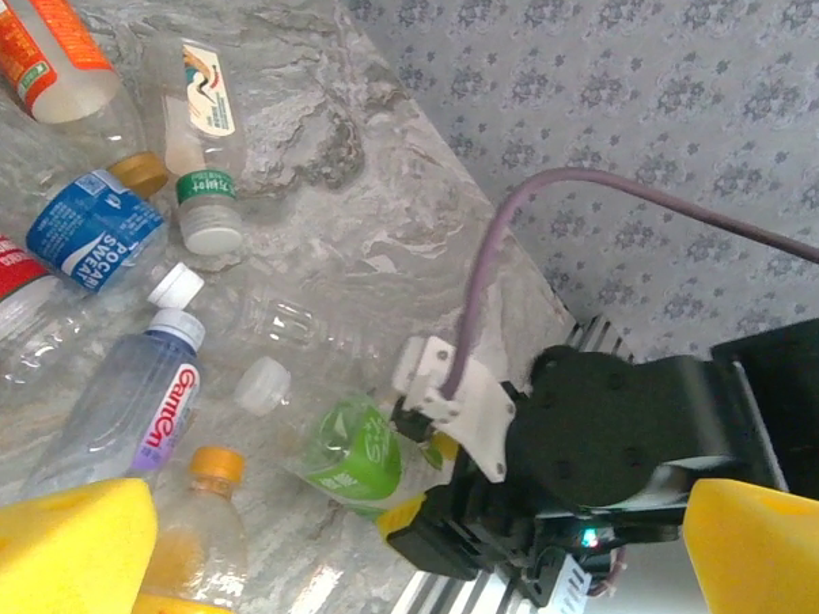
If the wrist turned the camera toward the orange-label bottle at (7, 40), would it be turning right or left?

Left.

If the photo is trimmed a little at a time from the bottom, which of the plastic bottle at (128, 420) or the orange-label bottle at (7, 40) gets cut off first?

The plastic bottle.

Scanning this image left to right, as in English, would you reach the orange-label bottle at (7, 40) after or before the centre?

Before.

